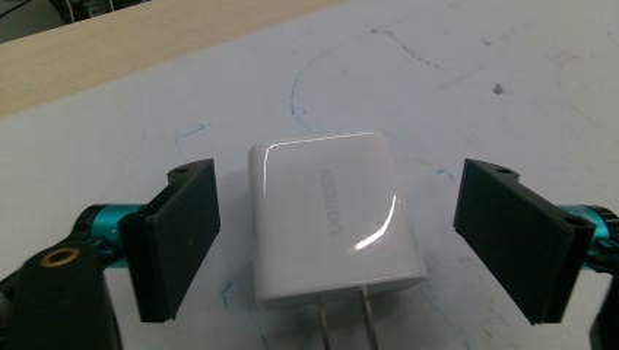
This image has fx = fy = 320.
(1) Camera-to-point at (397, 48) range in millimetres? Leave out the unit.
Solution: 164
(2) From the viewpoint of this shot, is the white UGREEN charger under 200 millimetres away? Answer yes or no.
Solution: Yes
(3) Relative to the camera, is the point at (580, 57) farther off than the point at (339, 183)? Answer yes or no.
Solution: Yes
